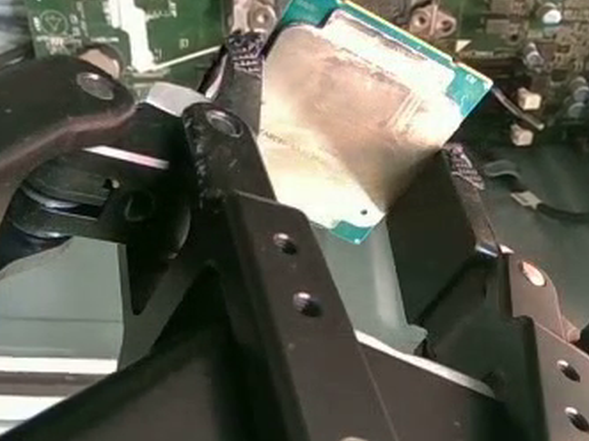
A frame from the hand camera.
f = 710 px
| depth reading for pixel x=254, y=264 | 82 millimeters |
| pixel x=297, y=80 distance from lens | 135 millimeters |
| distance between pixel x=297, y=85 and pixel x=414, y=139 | 26 millimeters |
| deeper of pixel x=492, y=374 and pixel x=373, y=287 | pixel x=373, y=287 |
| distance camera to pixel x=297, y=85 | 135 millimeters |
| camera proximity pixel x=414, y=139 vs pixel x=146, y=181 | pixel x=146, y=181 |
